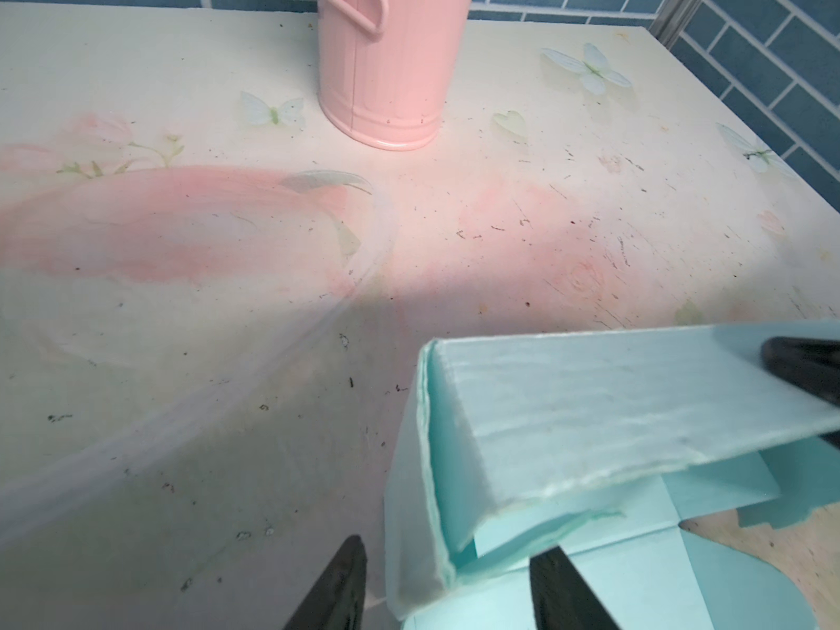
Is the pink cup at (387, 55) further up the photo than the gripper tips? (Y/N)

Y.

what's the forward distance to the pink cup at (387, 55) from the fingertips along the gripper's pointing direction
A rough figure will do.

20 cm.

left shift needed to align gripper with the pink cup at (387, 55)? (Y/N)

Y.

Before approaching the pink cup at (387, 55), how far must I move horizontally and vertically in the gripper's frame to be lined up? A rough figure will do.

3 cm left, 14 cm up.

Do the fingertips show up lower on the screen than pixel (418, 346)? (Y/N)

Y.

